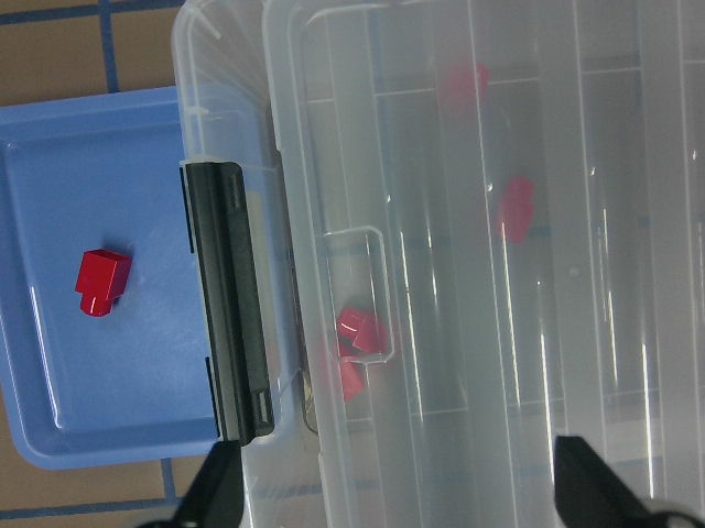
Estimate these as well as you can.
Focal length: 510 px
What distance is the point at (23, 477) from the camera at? 50.5 cm
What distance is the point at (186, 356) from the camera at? 49.2 cm
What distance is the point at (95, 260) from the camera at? 46.0 cm
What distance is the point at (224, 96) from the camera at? 32.9 cm
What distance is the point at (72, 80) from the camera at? 46.5 cm
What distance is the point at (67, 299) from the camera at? 48.5 cm
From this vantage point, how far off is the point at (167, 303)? 48.7 cm
